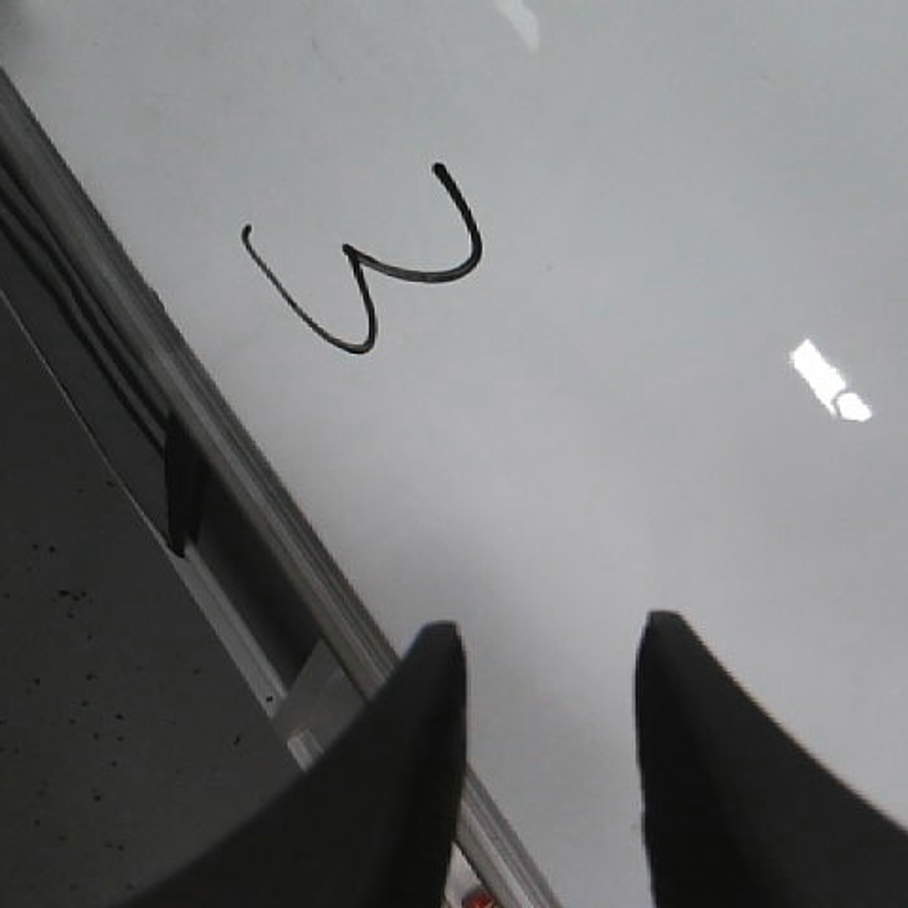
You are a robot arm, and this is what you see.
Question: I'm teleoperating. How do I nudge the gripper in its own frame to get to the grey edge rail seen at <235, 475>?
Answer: left 12.1 centimetres, down 6.8 centimetres, forward 22.8 centimetres

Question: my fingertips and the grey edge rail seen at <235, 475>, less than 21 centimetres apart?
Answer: no

